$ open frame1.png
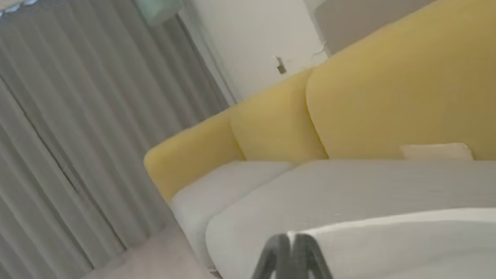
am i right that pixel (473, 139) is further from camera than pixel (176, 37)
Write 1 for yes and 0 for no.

0

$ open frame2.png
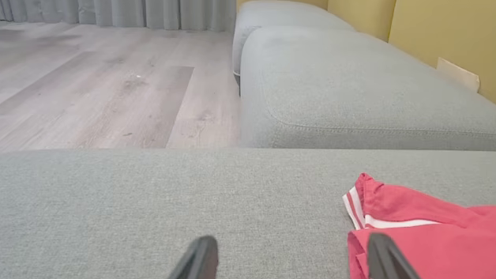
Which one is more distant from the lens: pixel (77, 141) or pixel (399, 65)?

Pixel (77, 141)

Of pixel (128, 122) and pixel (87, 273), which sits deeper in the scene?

Pixel (128, 122)

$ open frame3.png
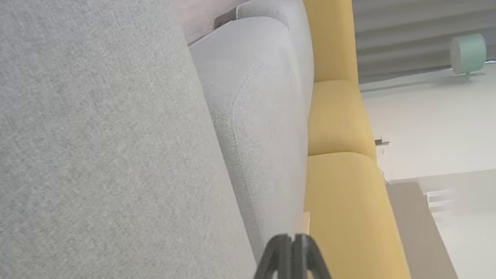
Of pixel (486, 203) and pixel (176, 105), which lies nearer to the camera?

Pixel (176, 105)

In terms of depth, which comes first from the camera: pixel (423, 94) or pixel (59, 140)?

Pixel (59, 140)

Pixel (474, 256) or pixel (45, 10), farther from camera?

Pixel (474, 256)

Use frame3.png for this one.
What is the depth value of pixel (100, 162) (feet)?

~0.7ft

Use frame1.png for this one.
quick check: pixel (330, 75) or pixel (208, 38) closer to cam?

Pixel (330, 75)

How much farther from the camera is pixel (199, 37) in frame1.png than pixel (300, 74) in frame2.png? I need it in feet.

8.5ft

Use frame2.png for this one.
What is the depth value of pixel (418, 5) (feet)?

~4.6ft

